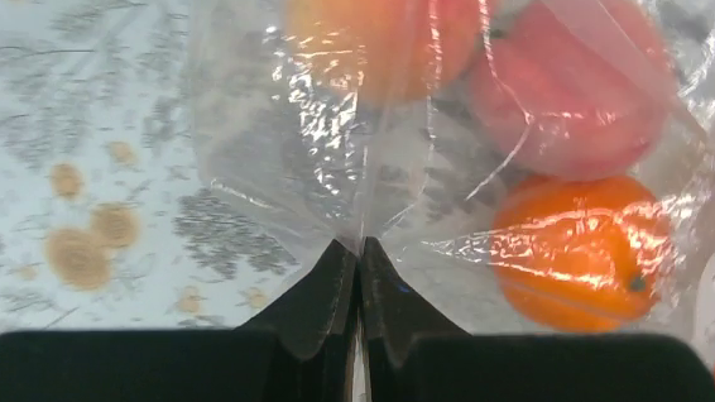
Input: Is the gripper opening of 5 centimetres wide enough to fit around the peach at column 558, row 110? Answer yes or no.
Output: no
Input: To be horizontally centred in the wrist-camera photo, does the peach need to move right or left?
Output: left
